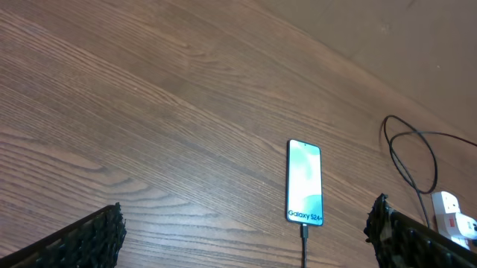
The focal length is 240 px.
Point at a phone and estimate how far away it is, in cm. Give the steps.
Pixel: (303, 163)
Edges: (305, 222), (306, 143)
Apparent size = √((306 − 305)² + (222 − 143)²) = 79 px
Actual size ≈ 15.3 cm
Distance = focal length × actual size / apparent size = 240 × 15.3 / 79 = 46.5 cm
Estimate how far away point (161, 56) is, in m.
0.449
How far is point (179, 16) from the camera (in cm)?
50.3
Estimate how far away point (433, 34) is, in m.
0.582
